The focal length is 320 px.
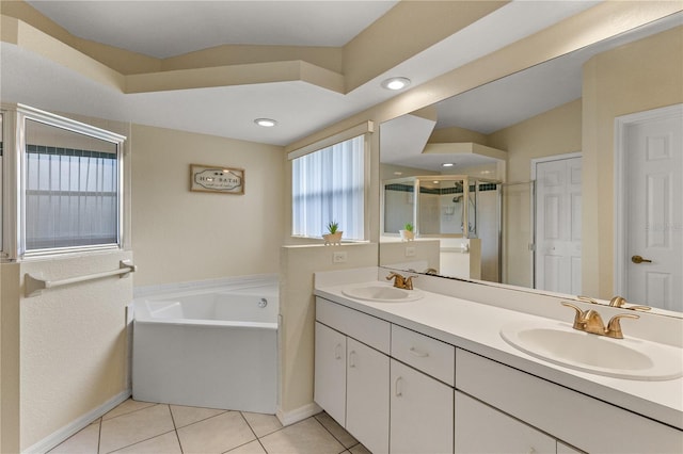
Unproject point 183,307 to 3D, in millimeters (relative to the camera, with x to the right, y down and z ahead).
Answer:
(-1397, 710, 2824)

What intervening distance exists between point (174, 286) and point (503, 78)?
120 inches

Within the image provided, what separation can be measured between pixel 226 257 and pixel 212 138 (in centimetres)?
121

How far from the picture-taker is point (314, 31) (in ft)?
7.23

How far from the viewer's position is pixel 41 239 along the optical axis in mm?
1811

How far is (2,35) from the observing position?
1.55 meters

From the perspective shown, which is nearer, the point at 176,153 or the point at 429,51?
the point at 429,51

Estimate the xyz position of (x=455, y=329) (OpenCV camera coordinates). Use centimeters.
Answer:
(45, 41, 127)

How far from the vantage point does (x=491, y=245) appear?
1.71 meters

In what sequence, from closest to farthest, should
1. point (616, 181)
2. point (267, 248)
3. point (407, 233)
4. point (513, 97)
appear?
point (616, 181)
point (513, 97)
point (407, 233)
point (267, 248)

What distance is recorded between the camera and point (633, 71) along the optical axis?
1216 mm

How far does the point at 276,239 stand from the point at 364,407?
2298 millimetres

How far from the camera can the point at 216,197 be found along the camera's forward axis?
3236 millimetres

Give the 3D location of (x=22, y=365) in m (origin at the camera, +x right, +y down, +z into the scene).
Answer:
(-1.67, 0.73, 1.68)

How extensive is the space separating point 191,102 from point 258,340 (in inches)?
70.7

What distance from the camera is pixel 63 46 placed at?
1.79 m

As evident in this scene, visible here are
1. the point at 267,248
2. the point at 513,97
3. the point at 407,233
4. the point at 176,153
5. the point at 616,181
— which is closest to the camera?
the point at 616,181

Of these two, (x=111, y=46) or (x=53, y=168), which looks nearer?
(x=53, y=168)

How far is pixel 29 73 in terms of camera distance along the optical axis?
73.3 inches

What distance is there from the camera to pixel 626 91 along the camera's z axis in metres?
1.23

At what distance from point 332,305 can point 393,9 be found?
1801mm

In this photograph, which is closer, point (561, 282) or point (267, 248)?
point (561, 282)

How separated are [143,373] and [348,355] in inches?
60.7
